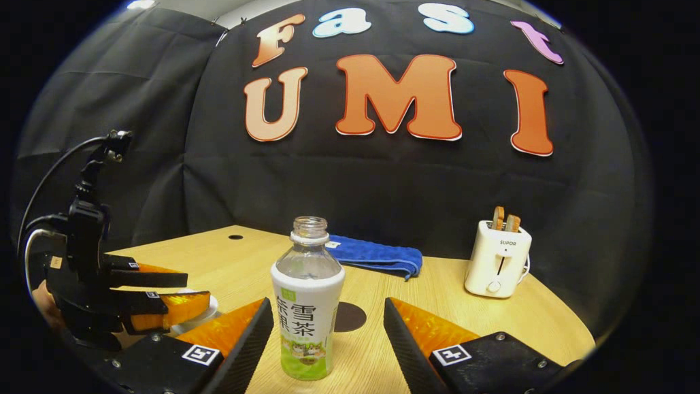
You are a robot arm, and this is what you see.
In camera coordinates, pixel (424, 248) has a depth of 0.509 m.
From the camera, the blue cloth @ (377, 255) is more distant than the bottle @ (307, 300) by 0.338 m.
Between pixel (232, 118) and the white toaster @ (497, 265), the nearer to the camera turns out to be the white toaster @ (497, 265).
From the lens, pixel (309, 114) is about 0.576 m away.
From the viewpoint, pixel (360, 176) is farther than pixel (497, 256) by approximately 0.256 m.
The distance between the lens and pixel (483, 277) is 0.302 m.
Pixel (262, 295) has a depth from the camera of 0.305 m.
